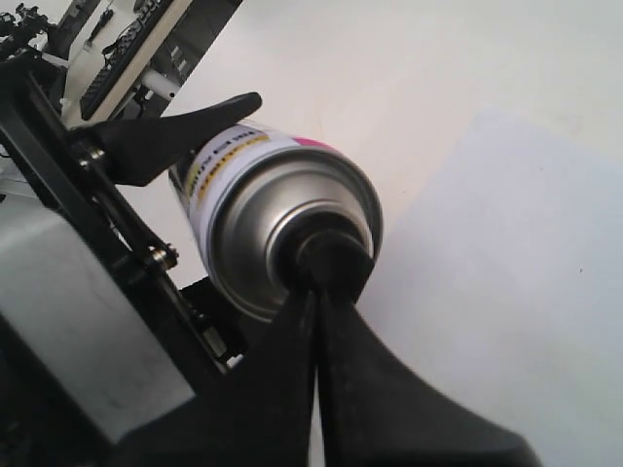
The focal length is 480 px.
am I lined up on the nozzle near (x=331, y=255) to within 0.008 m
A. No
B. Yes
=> A
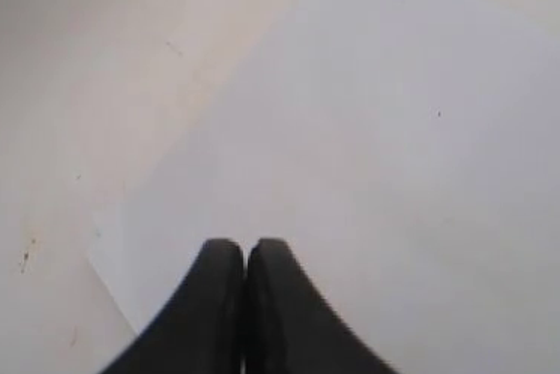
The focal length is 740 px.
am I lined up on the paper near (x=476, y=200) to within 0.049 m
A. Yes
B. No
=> B
